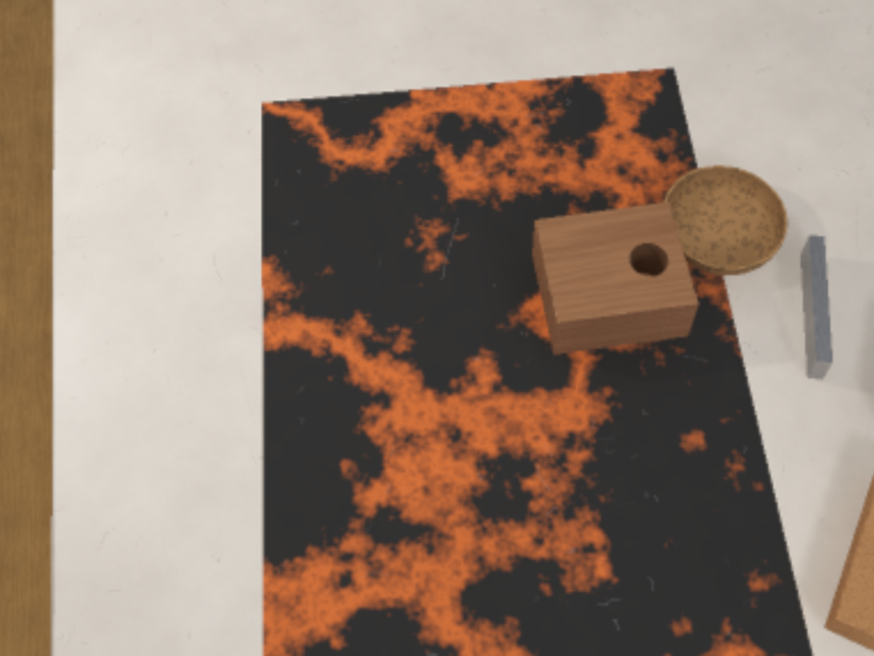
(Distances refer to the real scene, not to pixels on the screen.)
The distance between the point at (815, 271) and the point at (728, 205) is 7.3 cm.
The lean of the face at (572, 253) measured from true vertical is 90 degrees.
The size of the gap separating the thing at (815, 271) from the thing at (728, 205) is 1.2 cm.
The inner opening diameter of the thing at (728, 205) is 7.0 cm.
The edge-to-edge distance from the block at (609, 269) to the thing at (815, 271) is 6.6 cm.
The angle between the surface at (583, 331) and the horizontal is 89 degrees.
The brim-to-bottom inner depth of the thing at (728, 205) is 1.4 cm.
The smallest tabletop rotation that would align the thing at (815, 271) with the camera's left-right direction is 83 degrees.
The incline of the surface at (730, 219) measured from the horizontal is 0 degrees.
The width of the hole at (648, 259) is 2.2 cm.
